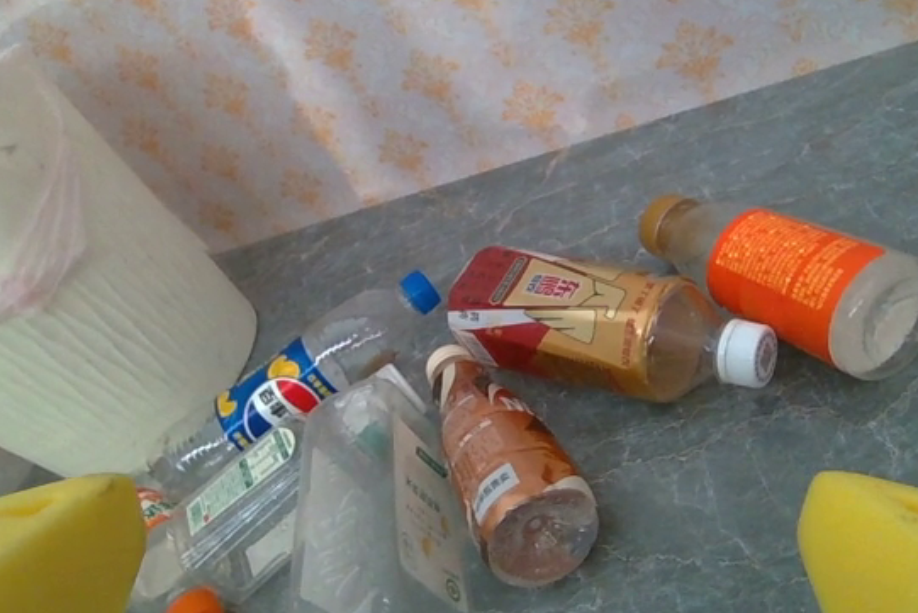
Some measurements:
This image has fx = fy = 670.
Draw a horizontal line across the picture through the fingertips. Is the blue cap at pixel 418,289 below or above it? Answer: Above.
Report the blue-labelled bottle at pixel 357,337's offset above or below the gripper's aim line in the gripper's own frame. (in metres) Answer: Down 0.180 metres.
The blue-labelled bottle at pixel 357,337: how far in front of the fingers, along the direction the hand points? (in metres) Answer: 0.320 metres.
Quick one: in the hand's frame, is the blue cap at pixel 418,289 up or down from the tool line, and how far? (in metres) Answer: Down 0.156 metres.
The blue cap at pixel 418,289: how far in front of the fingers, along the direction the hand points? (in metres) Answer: 0.344 metres.
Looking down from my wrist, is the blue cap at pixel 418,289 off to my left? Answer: Yes.
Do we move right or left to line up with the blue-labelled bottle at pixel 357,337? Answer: Left.
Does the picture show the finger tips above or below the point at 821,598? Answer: Above.
